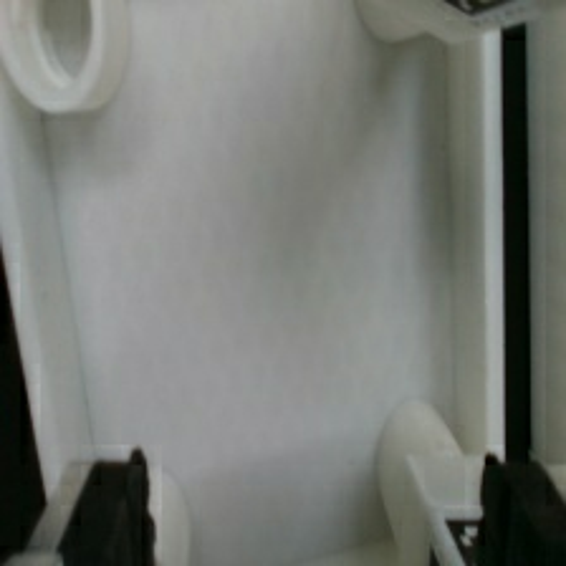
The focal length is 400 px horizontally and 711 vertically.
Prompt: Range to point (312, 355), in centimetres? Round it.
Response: 17

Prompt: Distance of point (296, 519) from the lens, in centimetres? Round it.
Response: 18

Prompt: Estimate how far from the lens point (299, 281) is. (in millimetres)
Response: 166

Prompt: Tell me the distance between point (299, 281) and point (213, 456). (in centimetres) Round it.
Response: 6

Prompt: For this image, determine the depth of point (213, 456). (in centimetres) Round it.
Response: 17

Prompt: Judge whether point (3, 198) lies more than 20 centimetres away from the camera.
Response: No.

